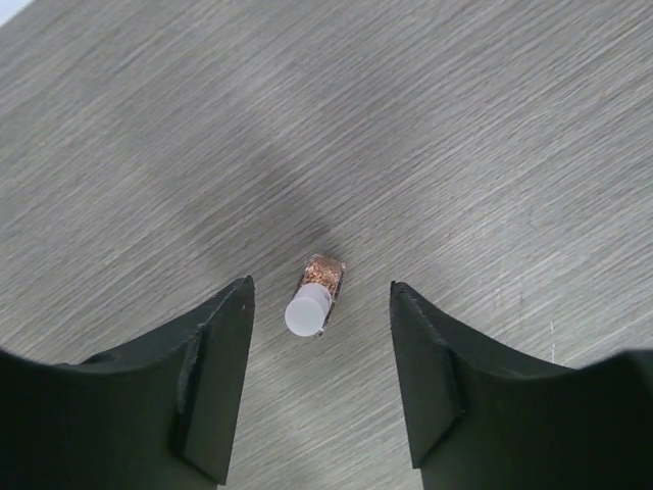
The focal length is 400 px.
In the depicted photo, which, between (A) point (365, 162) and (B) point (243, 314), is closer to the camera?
(B) point (243, 314)

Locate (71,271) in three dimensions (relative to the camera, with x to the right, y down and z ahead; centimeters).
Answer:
(-14.7, 1.5, 22.7)

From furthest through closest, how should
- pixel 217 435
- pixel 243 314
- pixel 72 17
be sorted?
pixel 72 17 → pixel 243 314 → pixel 217 435

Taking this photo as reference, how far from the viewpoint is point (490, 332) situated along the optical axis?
21.1cm

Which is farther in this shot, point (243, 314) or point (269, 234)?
point (269, 234)

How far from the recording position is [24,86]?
0.727 feet

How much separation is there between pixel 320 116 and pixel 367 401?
0.16m

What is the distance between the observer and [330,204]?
0.21m

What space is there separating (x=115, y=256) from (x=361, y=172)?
145mm

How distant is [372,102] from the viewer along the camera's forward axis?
0.21m

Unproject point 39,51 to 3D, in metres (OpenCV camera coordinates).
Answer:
(-0.160, -0.107, 0.220)

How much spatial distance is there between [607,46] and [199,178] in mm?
220

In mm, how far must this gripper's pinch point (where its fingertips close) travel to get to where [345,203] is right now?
75

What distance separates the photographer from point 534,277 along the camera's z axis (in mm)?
208

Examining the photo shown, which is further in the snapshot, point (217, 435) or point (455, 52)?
point (455, 52)

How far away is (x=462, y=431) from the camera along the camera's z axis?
0.07 m

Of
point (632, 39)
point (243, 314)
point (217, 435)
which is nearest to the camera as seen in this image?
point (217, 435)

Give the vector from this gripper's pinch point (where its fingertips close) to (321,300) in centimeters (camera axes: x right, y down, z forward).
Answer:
(0.0, 0.4, 0.5)

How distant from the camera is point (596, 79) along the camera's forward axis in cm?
19.9

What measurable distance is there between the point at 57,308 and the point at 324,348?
0.16 metres

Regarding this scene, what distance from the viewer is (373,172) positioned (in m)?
0.21

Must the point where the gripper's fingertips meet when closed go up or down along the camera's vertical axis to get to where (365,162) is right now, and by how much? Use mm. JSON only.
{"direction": "up", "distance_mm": 61}

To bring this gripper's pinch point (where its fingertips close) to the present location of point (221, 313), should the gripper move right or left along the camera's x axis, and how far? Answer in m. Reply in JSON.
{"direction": "left", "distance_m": 0.026}

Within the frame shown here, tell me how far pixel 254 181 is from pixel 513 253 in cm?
14.2

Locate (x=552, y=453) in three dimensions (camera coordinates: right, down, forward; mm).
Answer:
(27, 25, 48)

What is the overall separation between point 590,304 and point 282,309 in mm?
162

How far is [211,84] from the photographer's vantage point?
0.21 meters
